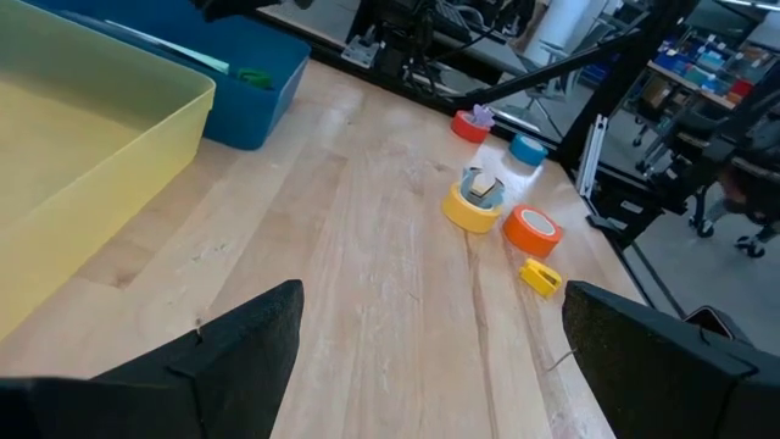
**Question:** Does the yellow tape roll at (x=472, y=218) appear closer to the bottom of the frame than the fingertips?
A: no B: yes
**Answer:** A

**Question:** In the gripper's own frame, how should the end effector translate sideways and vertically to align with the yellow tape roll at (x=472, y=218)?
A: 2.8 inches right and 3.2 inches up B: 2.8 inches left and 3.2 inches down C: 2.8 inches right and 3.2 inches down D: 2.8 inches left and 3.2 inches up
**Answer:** C

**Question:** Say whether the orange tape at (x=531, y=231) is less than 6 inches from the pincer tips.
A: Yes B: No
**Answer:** B

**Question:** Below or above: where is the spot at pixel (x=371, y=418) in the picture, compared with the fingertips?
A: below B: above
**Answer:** A

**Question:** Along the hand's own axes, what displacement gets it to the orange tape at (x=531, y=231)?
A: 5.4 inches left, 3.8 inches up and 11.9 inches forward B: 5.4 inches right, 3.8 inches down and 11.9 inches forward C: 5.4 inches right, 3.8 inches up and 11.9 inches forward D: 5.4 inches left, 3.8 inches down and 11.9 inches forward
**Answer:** B

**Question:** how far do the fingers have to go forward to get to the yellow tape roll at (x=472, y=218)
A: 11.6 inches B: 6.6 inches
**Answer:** A

